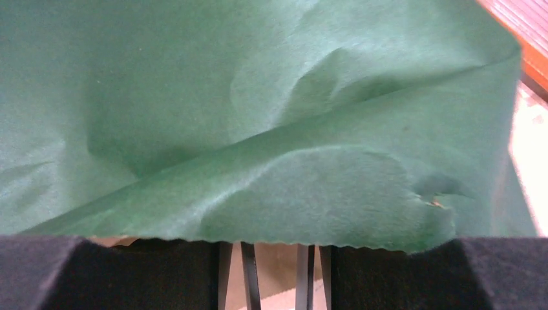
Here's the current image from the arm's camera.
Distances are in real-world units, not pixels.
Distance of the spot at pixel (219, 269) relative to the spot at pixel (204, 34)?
16.2cm
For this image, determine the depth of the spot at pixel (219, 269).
10.1cm
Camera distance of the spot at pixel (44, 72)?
18.7cm
